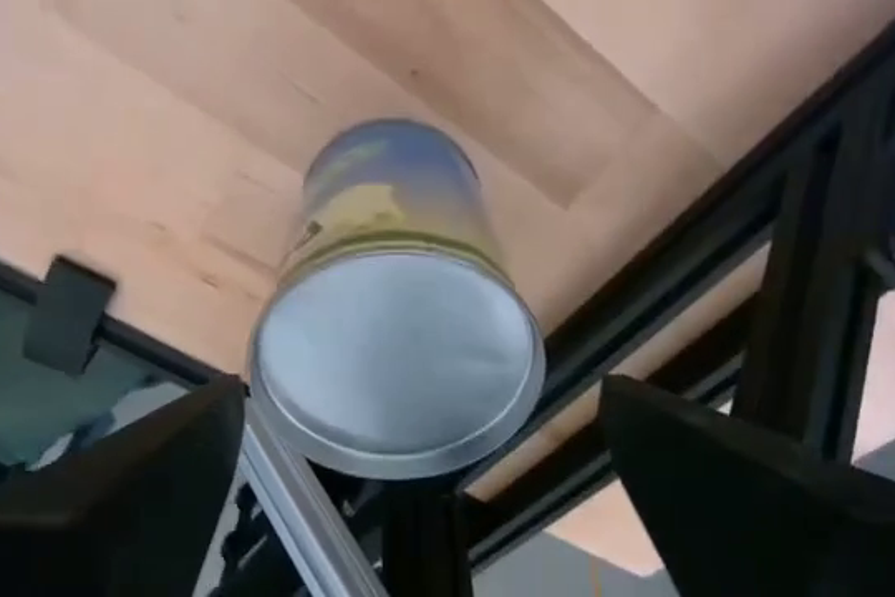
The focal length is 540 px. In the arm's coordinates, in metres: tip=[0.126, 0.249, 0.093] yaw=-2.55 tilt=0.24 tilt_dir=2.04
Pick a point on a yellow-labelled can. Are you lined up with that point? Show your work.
Yellow-labelled can: at (391, 315)
Spot straight below the gripper: (431, 374)
Gap right in the image ≈ -0.008 m
Gap up in the image ≈ 0.015 m
Image right, in the arm's axes = (cos(yaw), sin(yaw)) = (cos(-2.55), sin(-2.55)) = (-0.830, -0.558)
Image up, in the arm's axes = (-sin(yaw), cos(yaw)) = (0.558, -0.830)
Move = gap right × image right + gap up × image up = -0.008 × (-0.830, -0.558) + 0.015 × (0.558, -0.830) = (0.015, -0.008) m
Target = tip + move = (0.126, 0.249) + (0.015, -0.008) = (0.141, 0.241) m
Distance to move = √(0.015² + (-0.008)²) = 0.017 m
Lined up (within 0.02 m)? 0.017 < 0.02, so yes
